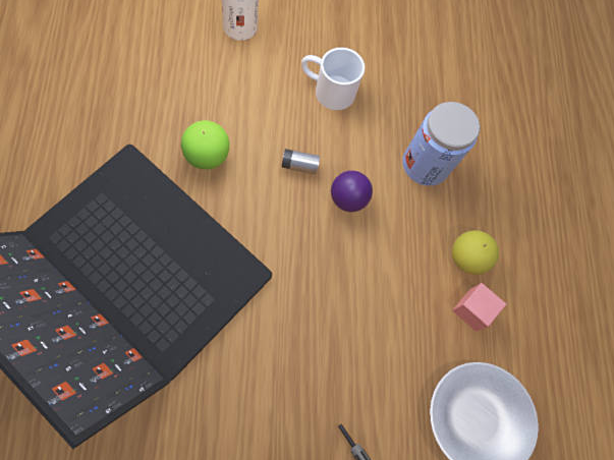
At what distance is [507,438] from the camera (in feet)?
2.61

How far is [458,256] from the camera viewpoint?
84.9cm

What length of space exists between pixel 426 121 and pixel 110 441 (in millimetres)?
672

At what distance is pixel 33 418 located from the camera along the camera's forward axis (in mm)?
738

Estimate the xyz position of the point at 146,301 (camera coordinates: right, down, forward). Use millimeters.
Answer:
(-249, 111, 801)

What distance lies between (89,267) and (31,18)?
0.52m

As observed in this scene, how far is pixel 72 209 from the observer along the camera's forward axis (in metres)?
0.84

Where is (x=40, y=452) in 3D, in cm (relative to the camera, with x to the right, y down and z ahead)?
(-37.9, 31.6, 72.4)

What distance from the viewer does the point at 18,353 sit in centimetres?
61.1

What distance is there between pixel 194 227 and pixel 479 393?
51.4 centimetres

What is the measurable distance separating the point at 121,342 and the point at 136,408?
10.0cm

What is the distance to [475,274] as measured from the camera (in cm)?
85.6

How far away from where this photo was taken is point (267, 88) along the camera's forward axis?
3.177 ft

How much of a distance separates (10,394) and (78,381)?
18.9cm

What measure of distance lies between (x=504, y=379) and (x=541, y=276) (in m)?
0.20

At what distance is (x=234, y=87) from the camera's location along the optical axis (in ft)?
3.16

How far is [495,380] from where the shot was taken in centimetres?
81.4

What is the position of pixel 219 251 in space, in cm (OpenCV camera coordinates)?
(-14.1, 3.5, 84.0)
